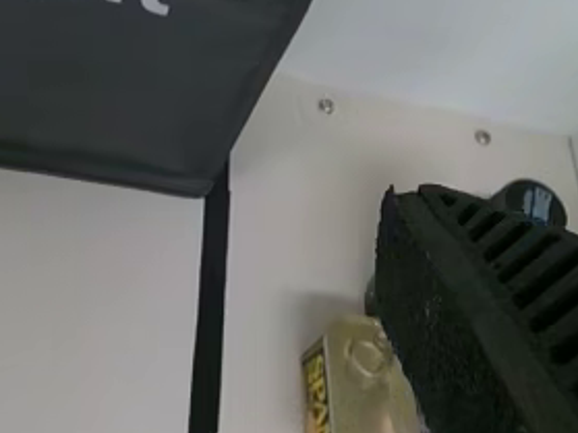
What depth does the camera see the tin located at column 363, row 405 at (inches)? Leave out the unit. 20.3
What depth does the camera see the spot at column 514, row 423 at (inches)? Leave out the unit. 3.1
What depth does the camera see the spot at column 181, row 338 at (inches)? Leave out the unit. 21.4
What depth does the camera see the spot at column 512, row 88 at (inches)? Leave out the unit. 27.2
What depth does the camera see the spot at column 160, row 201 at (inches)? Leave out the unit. 23.0
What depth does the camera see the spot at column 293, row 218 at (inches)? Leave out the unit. 24.2
